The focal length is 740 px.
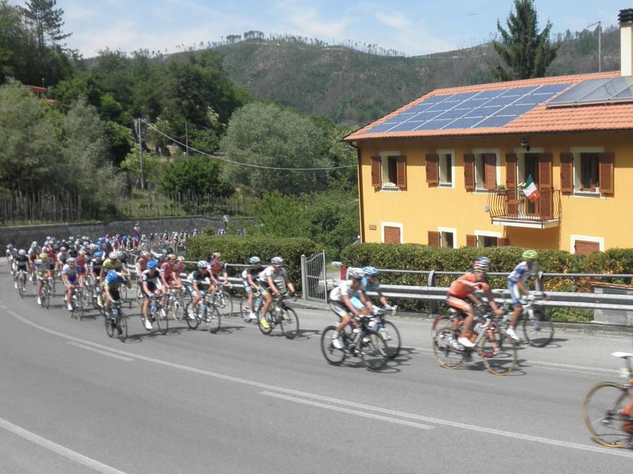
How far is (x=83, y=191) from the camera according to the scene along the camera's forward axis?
173ft

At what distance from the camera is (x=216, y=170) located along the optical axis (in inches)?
2477

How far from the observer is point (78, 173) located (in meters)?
52.7

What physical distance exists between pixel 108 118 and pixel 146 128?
3942 millimetres

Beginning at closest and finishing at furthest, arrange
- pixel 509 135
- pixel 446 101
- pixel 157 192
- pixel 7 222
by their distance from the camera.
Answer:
pixel 509 135, pixel 446 101, pixel 7 222, pixel 157 192

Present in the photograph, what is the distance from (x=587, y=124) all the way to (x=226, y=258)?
509 inches

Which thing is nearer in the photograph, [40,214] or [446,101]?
[446,101]

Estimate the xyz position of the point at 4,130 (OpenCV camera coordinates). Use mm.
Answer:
(-19812, -6798, 49894)

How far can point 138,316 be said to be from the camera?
71.2 ft

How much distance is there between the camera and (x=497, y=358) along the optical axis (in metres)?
11.8

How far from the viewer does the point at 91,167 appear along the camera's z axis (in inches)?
2123

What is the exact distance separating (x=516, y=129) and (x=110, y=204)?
120ft

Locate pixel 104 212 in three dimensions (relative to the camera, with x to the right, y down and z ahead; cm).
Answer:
(-1465, -174, 5364)

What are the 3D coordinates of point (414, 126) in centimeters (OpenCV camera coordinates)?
(396, -444, 2964)

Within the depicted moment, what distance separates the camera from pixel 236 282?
21720mm

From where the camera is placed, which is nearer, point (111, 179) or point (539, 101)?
point (539, 101)

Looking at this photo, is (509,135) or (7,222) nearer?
(509,135)

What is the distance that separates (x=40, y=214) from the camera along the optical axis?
50082 mm

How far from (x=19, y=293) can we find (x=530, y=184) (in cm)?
1918

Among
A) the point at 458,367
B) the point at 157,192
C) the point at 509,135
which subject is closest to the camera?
the point at 458,367

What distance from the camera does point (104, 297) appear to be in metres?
18.2

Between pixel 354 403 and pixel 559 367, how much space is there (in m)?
3.64

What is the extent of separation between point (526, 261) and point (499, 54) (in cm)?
3953
